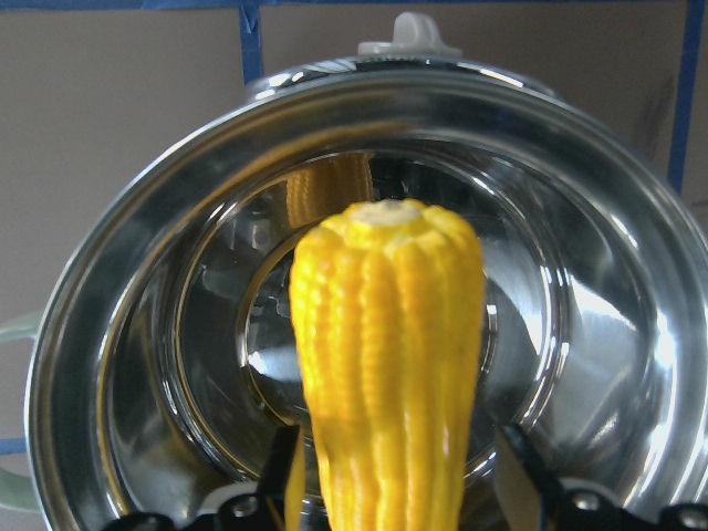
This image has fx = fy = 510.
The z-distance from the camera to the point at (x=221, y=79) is 26.3 centimeters.
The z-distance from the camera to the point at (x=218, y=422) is 24.6 centimeters.
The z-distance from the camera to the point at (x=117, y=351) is 17.5 centimeters.
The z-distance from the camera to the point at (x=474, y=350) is 15.7 centimeters.
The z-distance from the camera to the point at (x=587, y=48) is 27.8 centimeters.
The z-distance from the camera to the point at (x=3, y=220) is 26.9 centimeters.
